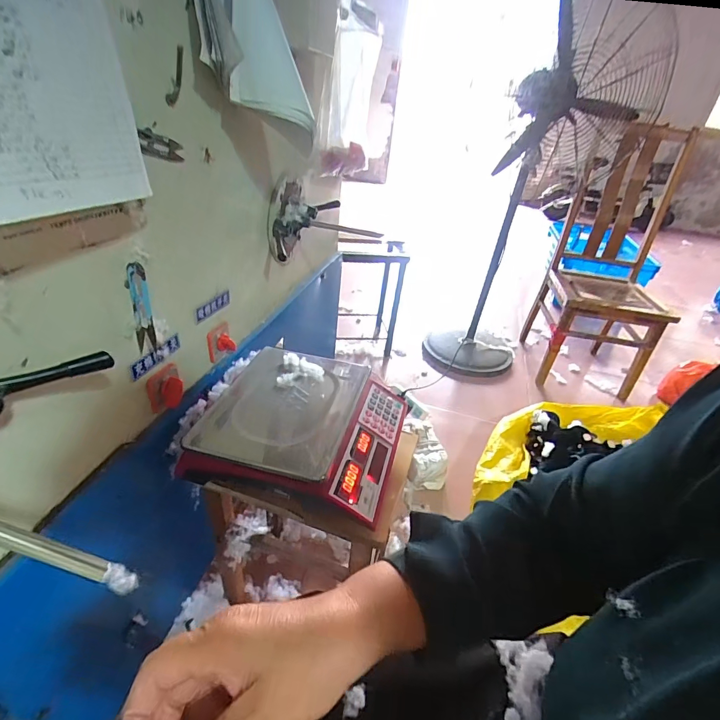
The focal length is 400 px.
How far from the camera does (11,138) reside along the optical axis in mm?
300

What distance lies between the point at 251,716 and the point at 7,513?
385 mm

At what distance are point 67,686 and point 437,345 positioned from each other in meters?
1.584

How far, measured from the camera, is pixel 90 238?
0.430 metres

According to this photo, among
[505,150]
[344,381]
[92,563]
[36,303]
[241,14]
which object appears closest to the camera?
[92,563]

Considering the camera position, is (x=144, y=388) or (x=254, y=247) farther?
(x=254, y=247)

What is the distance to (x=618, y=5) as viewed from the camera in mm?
1184

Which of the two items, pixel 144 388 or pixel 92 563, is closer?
pixel 92 563

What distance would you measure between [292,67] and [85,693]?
2.985ft

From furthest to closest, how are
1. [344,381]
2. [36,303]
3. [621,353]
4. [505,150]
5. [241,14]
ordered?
[621,353] > [505,150] > [344,381] > [241,14] > [36,303]

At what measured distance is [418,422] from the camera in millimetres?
1327

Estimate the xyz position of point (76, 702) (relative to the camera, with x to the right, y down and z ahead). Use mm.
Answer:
(-393, 476, 556)

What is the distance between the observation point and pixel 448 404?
61.73 inches

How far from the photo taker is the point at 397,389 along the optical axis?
58.62 inches

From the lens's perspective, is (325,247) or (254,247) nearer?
(254,247)

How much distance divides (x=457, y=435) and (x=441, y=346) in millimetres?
503

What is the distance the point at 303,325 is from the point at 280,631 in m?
1.650

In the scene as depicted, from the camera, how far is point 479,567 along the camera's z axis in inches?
10.96

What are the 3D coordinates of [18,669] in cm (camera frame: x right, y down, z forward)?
(-45.2, 41.0, 53.0)

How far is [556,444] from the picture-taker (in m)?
1.273

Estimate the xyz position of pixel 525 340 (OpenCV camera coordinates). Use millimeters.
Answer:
(861, -102, 2081)

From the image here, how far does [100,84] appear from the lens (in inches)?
14.49

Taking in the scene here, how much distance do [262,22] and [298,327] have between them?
4.521 feet
